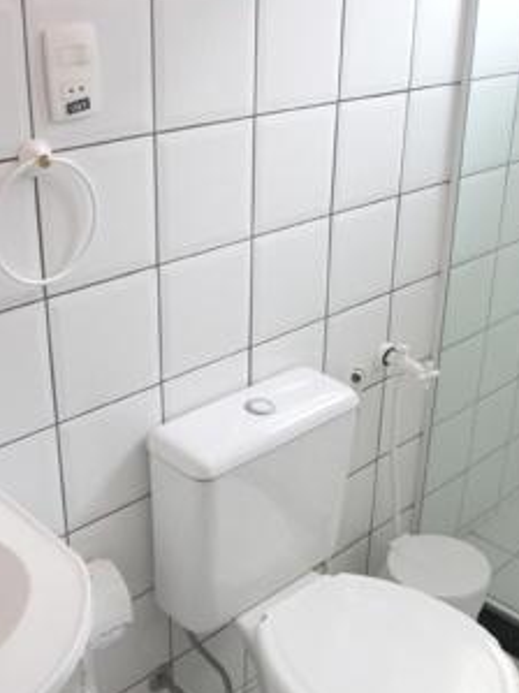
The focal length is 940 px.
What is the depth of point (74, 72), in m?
1.190
